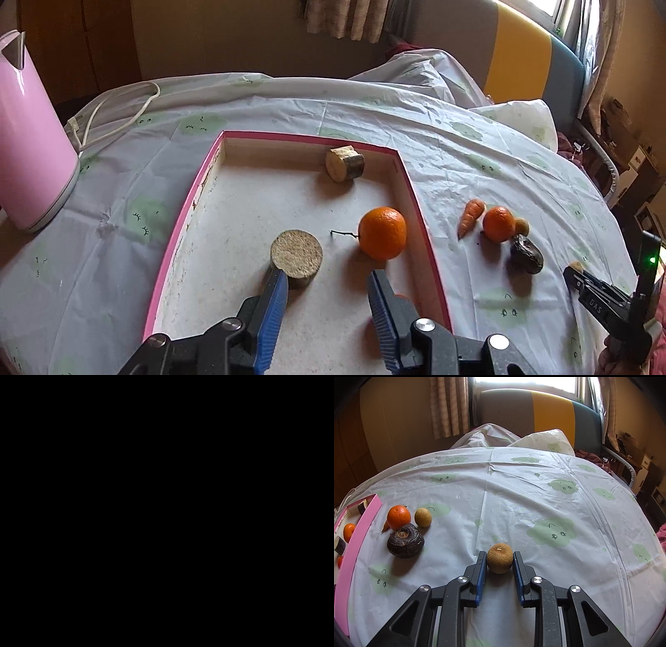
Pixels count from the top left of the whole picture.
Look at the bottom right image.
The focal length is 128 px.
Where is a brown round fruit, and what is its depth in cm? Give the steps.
Location: (499, 561)
Endpoints: (486, 558), (513, 558)
Apparent span = 513 − 486 = 27 px
Physical span ≈ 2.4 cm
Depth = focal length × physical span / apparent span = 128 × 2.4 / 27 = 11.4 cm
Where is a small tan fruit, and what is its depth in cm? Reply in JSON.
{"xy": [423, 517], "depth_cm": 14.3}
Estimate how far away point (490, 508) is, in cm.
17.3
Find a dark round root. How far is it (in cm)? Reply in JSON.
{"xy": [405, 541], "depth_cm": 11.0}
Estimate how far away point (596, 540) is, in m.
0.133
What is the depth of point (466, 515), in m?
0.166
